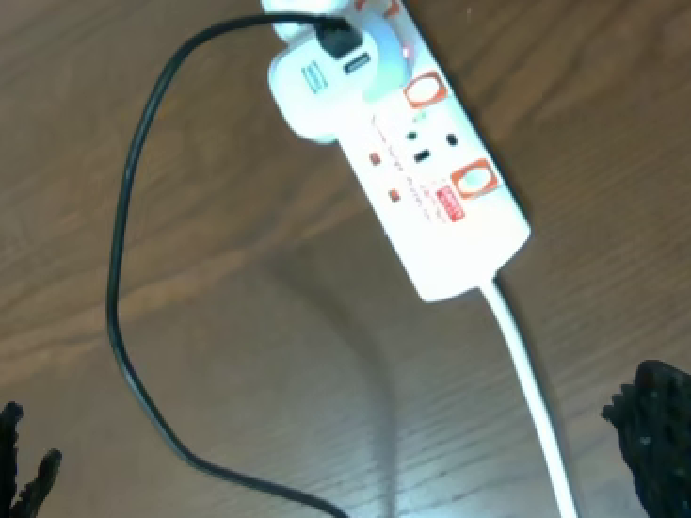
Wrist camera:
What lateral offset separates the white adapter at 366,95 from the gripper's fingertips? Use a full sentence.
The horizontal offset in the image from the tool tip to the white adapter at 366,95 is 3.3 centimetres to the right.
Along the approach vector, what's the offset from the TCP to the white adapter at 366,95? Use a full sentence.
In the gripper's forward direction, the gap from the tips to the white adapter at 366,95 measures 22.3 centimetres.
